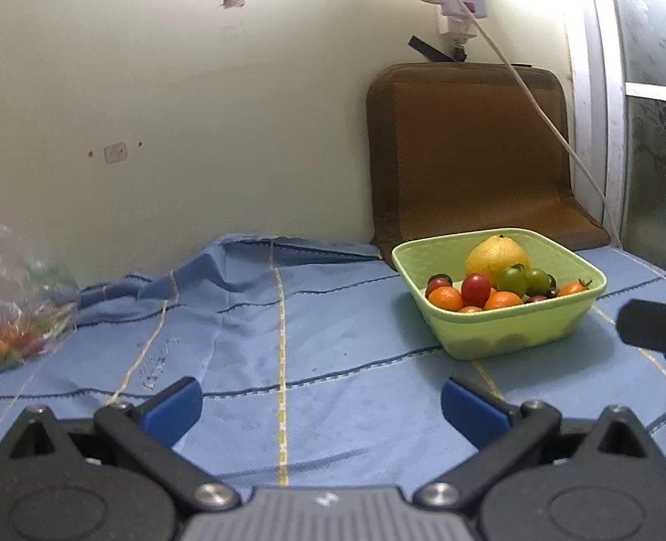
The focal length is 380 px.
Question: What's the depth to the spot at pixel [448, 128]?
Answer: Approx. 49.8 centimetres

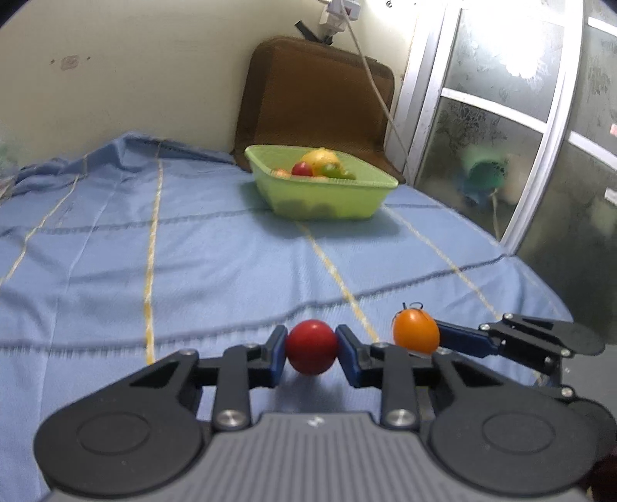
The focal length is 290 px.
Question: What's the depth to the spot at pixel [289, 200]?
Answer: Approx. 29.8 centimetres

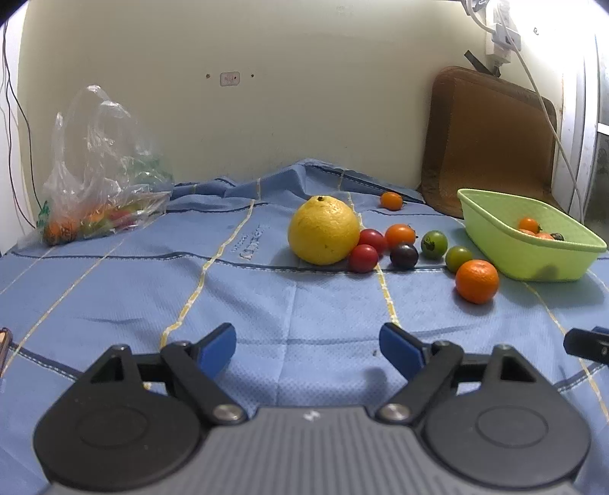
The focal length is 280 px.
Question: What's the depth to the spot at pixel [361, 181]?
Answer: Approx. 47.7 centimetres

